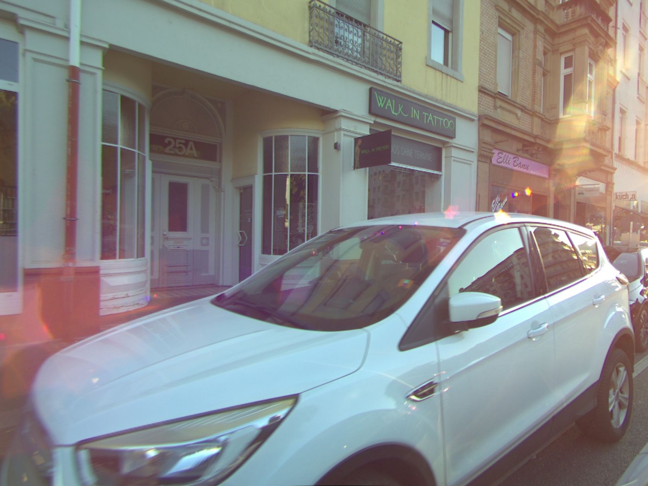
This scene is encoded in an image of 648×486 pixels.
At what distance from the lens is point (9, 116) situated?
4.92 meters

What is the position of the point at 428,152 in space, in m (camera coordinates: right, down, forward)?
(2.65, -2.20, 10.01)

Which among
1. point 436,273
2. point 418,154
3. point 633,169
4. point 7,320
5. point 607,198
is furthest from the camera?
point 633,169

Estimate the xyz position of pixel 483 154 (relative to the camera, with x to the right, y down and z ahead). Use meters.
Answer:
(4.35, -2.31, 10.73)

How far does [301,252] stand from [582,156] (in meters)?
13.5

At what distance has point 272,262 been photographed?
2.96 metres

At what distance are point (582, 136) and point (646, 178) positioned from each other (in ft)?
42.6

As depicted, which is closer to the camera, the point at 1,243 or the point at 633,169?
the point at 1,243

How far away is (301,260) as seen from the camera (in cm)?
287

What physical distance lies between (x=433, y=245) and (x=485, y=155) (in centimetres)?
977

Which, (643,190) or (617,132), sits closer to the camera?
(617,132)

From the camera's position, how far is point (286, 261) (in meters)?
2.78

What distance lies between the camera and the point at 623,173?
732 inches

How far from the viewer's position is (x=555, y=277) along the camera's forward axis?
2997 millimetres

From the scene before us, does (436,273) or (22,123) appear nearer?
(436,273)

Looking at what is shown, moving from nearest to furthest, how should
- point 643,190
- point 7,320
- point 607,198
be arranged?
1. point 7,320
2. point 607,198
3. point 643,190

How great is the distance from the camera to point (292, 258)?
2.87m

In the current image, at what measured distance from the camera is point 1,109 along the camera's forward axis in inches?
191

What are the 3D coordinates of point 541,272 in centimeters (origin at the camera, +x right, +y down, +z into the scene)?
(175, 23, 316)

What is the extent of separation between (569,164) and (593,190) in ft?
4.84

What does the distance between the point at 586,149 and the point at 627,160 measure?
872 cm

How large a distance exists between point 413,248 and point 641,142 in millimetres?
25725

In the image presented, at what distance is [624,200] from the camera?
61.6ft
